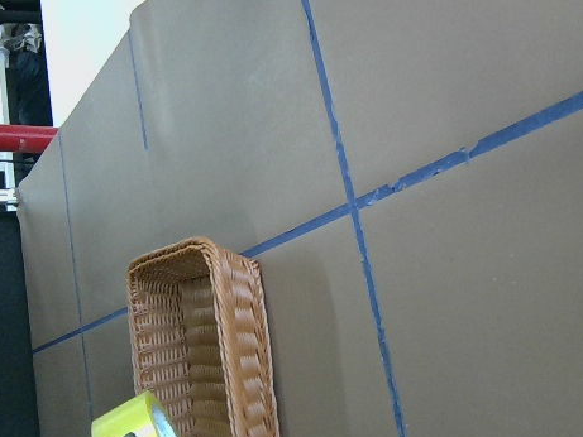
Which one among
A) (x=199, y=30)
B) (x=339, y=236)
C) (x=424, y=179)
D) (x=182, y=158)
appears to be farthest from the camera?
(x=182, y=158)

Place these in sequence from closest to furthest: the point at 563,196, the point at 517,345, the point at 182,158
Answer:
the point at 563,196
the point at 517,345
the point at 182,158

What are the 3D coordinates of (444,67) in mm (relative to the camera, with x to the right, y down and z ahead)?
(111, -110, 413)

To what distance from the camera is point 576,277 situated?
340 mm

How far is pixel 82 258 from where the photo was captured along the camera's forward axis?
1113 mm

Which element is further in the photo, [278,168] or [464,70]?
[278,168]

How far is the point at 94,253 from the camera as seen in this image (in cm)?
105.9

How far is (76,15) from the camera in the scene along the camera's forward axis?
4.724 feet

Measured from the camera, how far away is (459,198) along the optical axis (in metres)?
0.408

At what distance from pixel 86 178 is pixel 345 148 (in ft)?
2.313

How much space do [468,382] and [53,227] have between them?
3.474 feet

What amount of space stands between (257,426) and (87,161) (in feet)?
2.176

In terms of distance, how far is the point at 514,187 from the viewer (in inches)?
14.63

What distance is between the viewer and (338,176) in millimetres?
515

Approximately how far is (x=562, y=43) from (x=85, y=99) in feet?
2.967

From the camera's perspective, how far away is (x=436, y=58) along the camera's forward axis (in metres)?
0.418

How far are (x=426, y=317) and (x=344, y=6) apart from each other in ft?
0.890

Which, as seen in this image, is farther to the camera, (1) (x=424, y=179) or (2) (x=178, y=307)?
(2) (x=178, y=307)

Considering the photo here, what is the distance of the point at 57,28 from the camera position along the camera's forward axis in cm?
158.9

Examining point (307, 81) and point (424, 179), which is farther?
point (307, 81)

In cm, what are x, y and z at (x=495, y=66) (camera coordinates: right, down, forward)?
(13.6, -10.2, 37.9)

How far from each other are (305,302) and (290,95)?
0.201 metres

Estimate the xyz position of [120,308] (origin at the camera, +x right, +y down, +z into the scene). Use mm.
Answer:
(-271, 144, 964)
